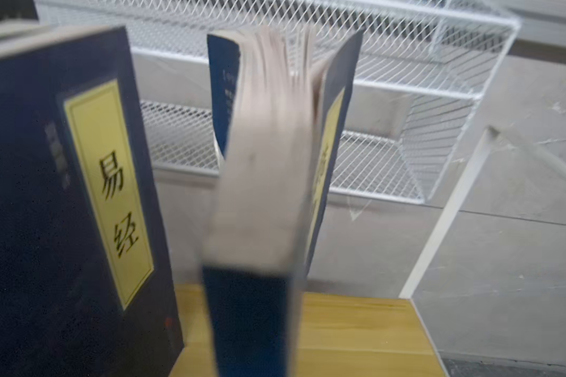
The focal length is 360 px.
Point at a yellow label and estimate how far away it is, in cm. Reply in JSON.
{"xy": [93, 110], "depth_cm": 12.9}
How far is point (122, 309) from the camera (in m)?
0.166
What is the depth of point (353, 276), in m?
0.505
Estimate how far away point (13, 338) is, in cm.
10.5
